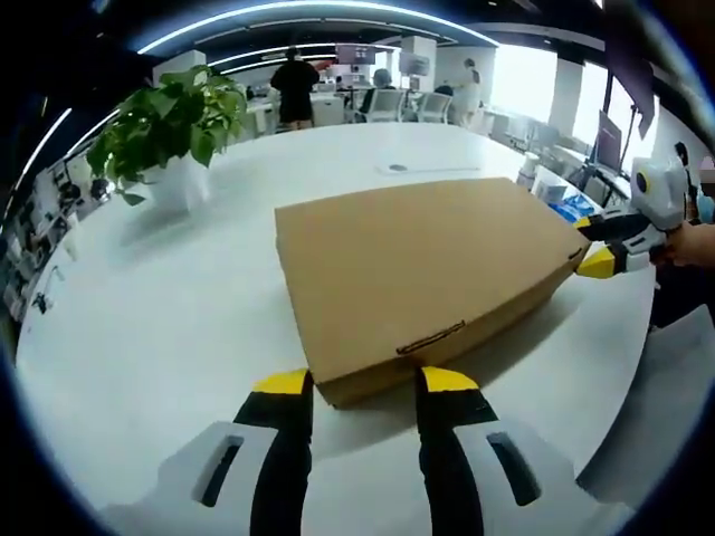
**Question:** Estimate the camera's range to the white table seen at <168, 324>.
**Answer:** about 7.8 in

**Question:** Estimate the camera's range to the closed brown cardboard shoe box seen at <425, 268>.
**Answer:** about 5.5 in

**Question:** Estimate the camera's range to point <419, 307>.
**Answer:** about 4.7 in

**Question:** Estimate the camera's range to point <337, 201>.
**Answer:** about 7.6 in

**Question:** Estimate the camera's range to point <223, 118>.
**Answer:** about 13.4 in

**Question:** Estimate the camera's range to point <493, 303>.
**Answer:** about 4.8 in

